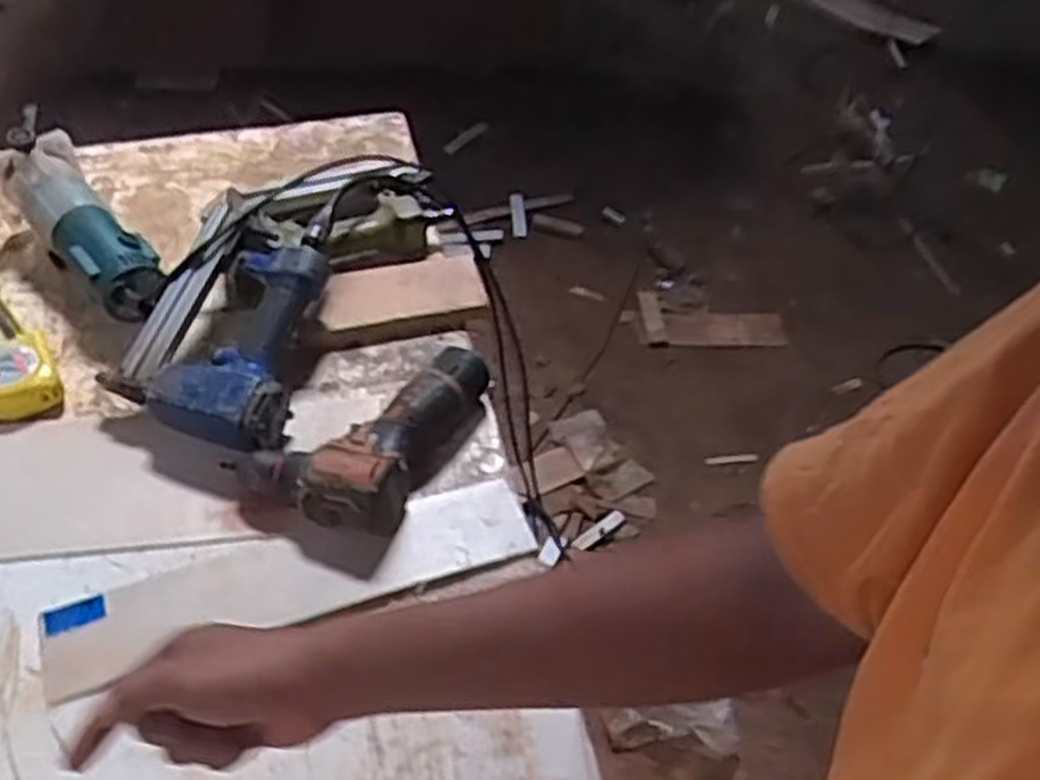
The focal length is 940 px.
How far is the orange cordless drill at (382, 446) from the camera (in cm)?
79.7
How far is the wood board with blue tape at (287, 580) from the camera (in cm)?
72.8
